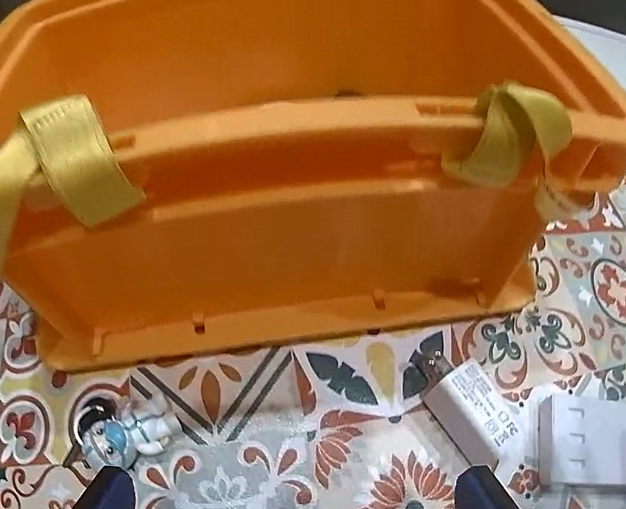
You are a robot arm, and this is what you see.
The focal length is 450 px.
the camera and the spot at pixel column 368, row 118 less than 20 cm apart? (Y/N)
Y.
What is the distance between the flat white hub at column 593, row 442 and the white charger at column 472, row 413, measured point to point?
The estimated distance from the white charger at column 472, row 413 to the flat white hub at column 593, row 442 is 8.4 cm.
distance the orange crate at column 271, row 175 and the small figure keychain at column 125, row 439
As the crow flies, the orange crate at column 271, row 175 to the small figure keychain at column 125, row 439 is 14.0 cm.
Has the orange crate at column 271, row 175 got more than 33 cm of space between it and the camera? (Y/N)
N.
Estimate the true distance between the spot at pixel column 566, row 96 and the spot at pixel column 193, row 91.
distance from the spot at pixel column 566, row 96 to the spot at pixel column 193, row 91 is roughly 22.8 cm
